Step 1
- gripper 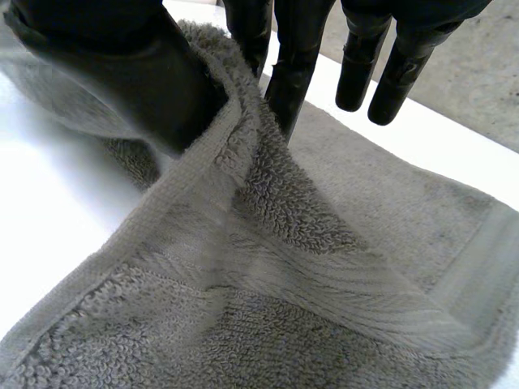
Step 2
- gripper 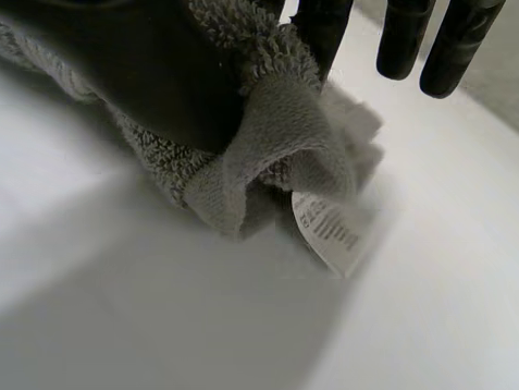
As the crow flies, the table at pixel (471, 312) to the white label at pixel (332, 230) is 13.9 centimeters.
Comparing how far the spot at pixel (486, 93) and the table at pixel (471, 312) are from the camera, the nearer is the table at pixel (471, 312).
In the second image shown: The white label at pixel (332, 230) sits 32.5 centimeters from the camera.
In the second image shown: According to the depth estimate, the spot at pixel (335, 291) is 30.7 centimeters from the camera.
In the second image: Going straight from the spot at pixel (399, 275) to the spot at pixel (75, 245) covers 23.6 centimeters.
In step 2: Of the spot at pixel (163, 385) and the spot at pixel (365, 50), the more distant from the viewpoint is the spot at pixel (365, 50).
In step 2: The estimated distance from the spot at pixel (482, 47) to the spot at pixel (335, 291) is 38.9 centimeters.
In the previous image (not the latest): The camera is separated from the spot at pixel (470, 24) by 52.2 centimeters.
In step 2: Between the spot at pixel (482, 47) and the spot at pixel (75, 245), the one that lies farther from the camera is the spot at pixel (482, 47).
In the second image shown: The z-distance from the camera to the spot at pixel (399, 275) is 33.6 centimeters.
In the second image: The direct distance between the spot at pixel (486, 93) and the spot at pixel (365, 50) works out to 16.9 centimeters.
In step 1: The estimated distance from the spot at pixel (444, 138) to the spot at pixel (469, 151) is 4.3 centimeters.
